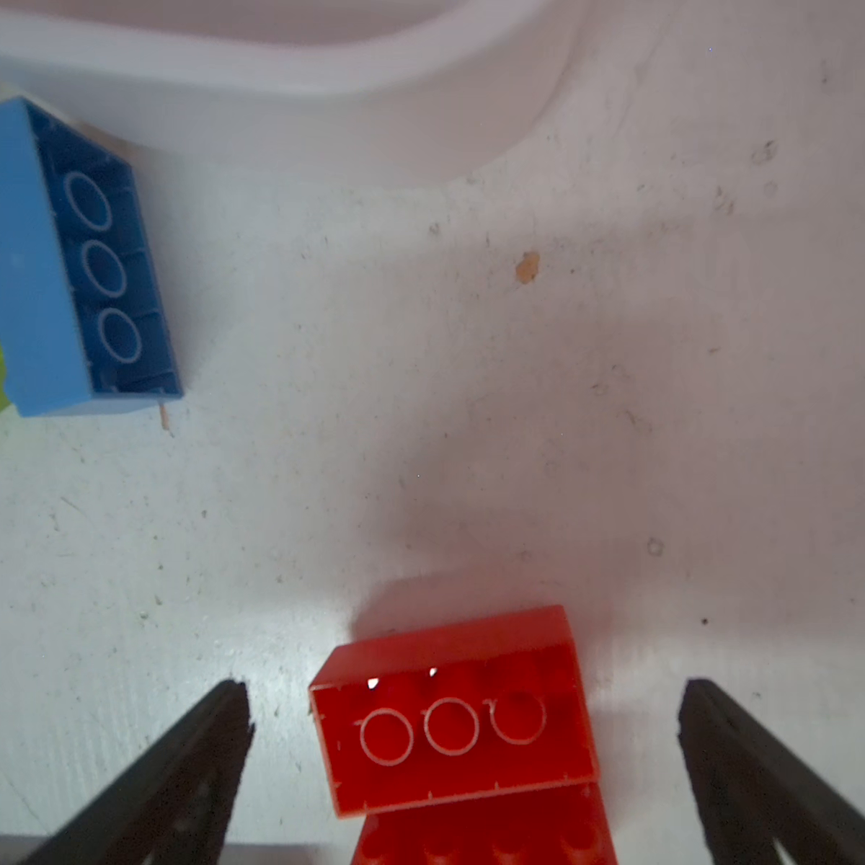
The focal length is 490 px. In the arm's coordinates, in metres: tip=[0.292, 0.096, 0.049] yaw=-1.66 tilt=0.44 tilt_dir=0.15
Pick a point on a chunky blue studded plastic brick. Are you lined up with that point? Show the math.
Chunky blue studded plastic brick: pixel (75, 313)
Spot straight below the gripper: (463, 655)
Gap right in the picture ≈ -0.086 m
Gap up in the picture ≈ 0.075 m
Picture right, in the arm's axes = (cos(yaw), sin(yaw)) = (cos(-1.66), sin(-1.66)) = (-0.089, -0.996)
Picture up, in the arm's axes = (-sin(yaw), cos(yaw)) = (0.996, -0.089)
Move = gap right · picture right + gap up · picture up = -0.086 · (-0.089, -0.996) + 0.075 · (0.996, -0.089) = (0.082, 0.079) m
New position = tip + move = (0.292, 0.096) + (0.082, 0.079) = (0.374, 0.175) m
Distance to move = √(0.082² + 0.079²) = 0.114 m
Lined up (within 0.02 m)? 0.114 ≥ 0.02, so no
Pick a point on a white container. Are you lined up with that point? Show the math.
White container: pixel (358, 91)
Spot straight below the gripper: (463, 655)
Gap right in the picture ≈ -0.009 m
Gap up in the picture ≈ 0.095 m
Picture right, in the arm's axes = (cos(yaw), sin(yaw)) = (cos(-1.66), sin(-1.66)) = (-0.089, -0.996)
Picture up, in the arm's axes = (-sin(yaw), cos(yaw)) = (0.996, -0.089)
Move = gap right · picture right + gap up · picture up = -0.009 · (-0.089, -0.996) + 0.095 · (0.996, -0.089) = (0.095, 0.001) m
New position = tip + move = (0.292, 0.096) + (0.095, 0.001) = (0.387, 0.097) m
Distance to move = √(0.095² + 0.001²) = 0.095 m
Lined up (within 0.02 m)? 0.095 ≥ 0.02, so no
